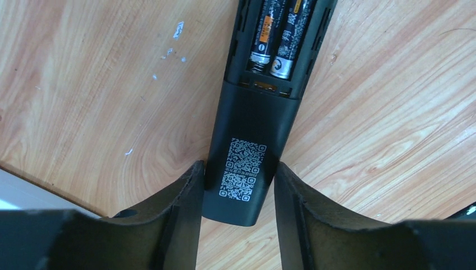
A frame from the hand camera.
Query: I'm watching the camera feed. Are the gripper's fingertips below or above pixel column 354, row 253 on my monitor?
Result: above
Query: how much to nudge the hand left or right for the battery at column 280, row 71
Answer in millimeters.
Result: 19 right
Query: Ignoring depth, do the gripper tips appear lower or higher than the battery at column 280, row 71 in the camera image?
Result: lower
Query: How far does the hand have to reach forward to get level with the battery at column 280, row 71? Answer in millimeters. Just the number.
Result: 13
